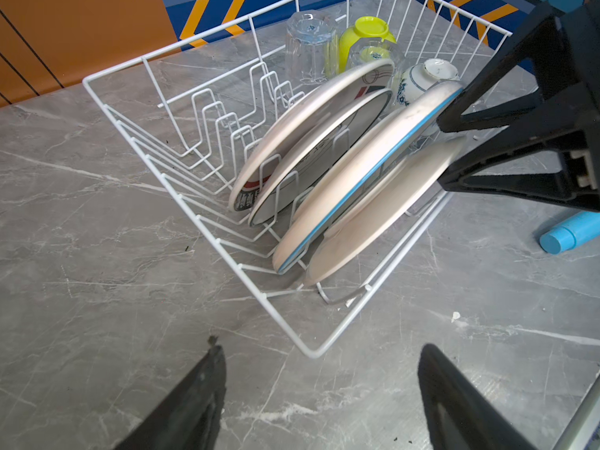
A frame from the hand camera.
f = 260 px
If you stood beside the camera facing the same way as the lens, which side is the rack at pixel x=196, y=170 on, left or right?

left

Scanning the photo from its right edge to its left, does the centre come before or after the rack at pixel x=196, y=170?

before

